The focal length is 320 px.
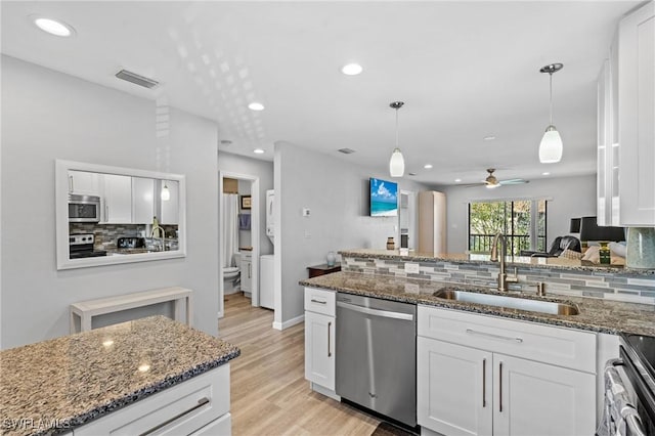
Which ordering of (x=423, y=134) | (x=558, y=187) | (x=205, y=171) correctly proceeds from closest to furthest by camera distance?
(x=205, y=171)
(x=423, y=134)
(x=558, y=187)

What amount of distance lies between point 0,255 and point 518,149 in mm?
5736

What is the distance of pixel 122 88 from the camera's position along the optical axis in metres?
2.54

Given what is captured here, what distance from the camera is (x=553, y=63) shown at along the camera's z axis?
2.10m

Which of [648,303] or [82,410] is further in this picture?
[648,303]

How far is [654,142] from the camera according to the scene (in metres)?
1.39

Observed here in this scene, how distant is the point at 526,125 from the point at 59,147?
4.34 metres

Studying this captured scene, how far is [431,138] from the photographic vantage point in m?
4.06

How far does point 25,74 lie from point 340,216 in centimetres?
401

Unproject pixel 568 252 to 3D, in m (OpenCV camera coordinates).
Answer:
(2.61, 0.37, 3.41)

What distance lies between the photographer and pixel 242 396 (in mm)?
2510

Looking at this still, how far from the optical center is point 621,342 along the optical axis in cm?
142

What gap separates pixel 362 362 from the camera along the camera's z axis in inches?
88.4

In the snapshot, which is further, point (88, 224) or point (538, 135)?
point (538, 135)

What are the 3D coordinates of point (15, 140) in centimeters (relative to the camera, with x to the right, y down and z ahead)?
(-205, -51, 207)

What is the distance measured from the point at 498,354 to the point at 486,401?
292mm

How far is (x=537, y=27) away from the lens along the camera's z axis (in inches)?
66.7

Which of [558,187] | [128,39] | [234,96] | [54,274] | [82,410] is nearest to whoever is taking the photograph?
[82,410]

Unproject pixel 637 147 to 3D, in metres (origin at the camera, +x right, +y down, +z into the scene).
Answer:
(1.43, -0.32, 1.45)

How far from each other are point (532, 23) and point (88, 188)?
311 cm

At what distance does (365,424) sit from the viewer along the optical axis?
2195 millimetres

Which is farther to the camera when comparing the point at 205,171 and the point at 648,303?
the point at 205,171

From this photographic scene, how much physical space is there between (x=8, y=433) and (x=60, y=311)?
75.5 inches
